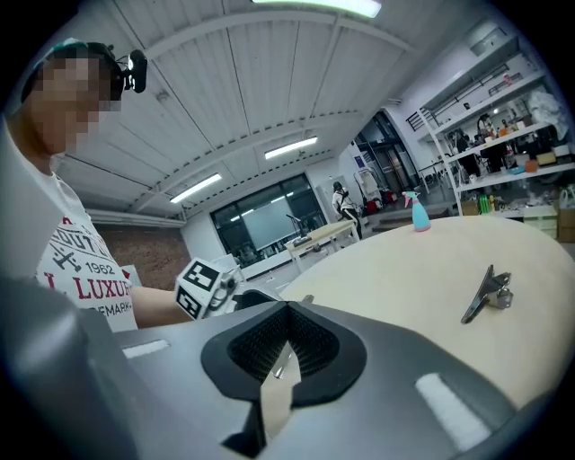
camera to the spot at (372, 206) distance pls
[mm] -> 3861 mm
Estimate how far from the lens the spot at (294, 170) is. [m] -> 4.04 m
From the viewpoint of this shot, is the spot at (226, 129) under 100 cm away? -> no
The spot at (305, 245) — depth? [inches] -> 67 in
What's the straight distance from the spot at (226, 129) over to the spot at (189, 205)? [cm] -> 275 cm
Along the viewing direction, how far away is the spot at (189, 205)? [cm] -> 349 cm
